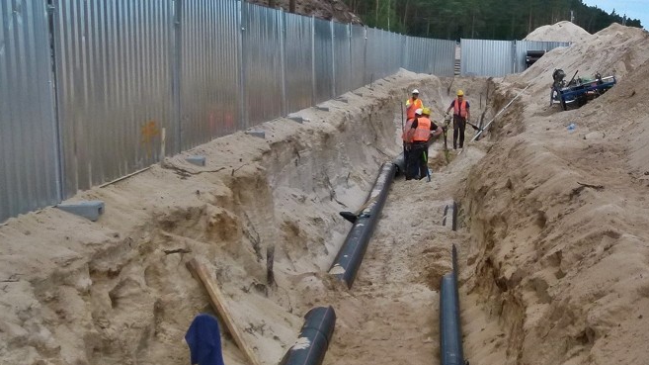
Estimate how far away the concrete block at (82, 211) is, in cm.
579.7
